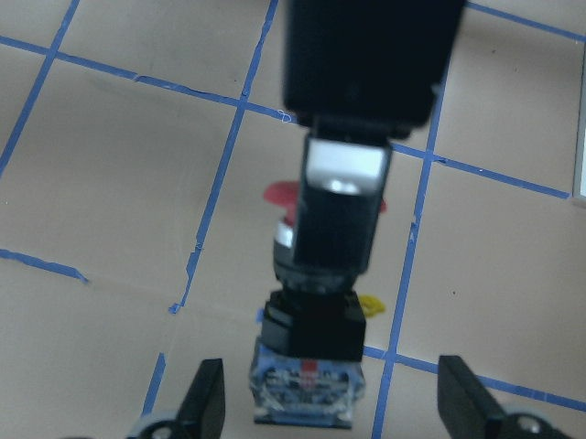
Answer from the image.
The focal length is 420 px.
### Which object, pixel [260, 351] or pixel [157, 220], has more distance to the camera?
Pixel [157, 220].

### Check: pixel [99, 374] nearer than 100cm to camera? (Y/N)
Y.

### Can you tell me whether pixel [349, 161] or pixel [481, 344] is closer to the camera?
Pixel [349, 161].

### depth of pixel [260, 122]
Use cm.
~52.1cm.

